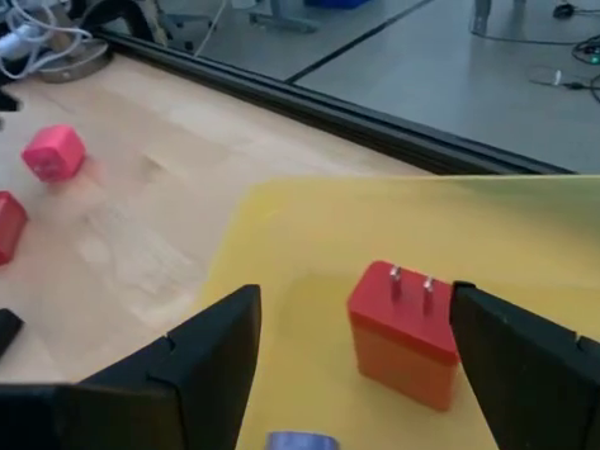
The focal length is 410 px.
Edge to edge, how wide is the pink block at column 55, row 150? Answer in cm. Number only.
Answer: 5.1
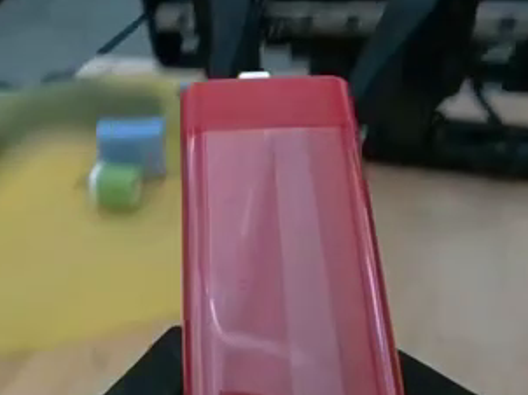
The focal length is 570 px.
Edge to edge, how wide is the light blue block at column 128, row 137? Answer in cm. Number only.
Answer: 3.7
